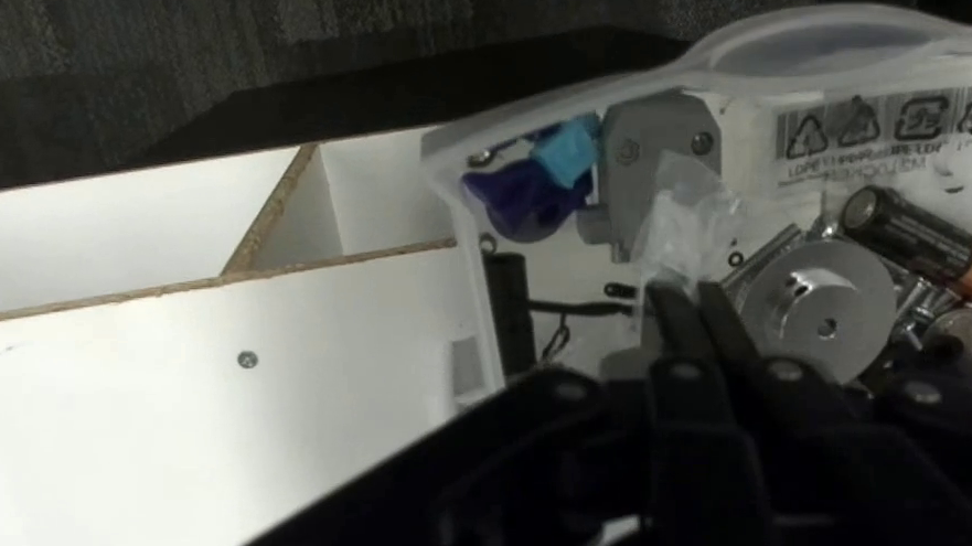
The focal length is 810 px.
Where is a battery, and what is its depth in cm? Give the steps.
Location: (889, 226)
Endpoints: (914, 272), (942, 219)
Apparent size = sqrt((942 - 914)**2 + (272 - 219)**2) = 60 px
Physical size ~ 1.5 cm
Depth = focal length * physical size / apparent size = 810 * 1.5 / 60 = 20.2 cm
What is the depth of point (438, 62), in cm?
100.8
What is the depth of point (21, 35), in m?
0.97
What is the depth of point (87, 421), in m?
0.33
